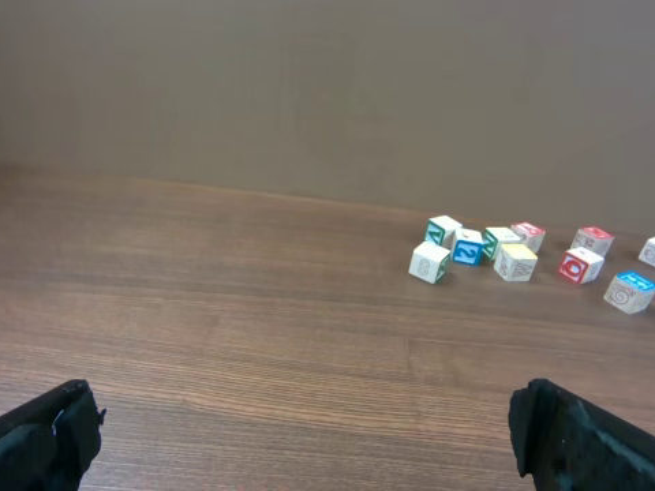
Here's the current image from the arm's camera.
<question>How far do the fingertips need to slide left or right to match up with the pale wooden cube at pixel (430,258)? Tell me briefly.</question>
<answer>Close to 121 mm to the right.</answer>
<question>how far forward along the approach axis is the pale wooden cube at pixel (430,258) relative to the finger tips
Tell me briefly.</question>
<answer>333 mm.</answer>
